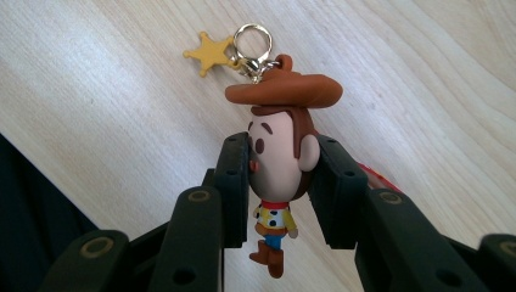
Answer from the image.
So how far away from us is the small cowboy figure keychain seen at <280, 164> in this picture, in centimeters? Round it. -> 9 centimeters
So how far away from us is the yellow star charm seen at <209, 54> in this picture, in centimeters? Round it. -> 15 centimeters
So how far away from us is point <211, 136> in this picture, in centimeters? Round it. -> 16 centimeters
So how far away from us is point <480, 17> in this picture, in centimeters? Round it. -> 17 centimeters
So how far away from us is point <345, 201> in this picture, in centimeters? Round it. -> 8 centimeters
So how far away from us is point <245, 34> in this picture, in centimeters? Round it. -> 16 centimeters
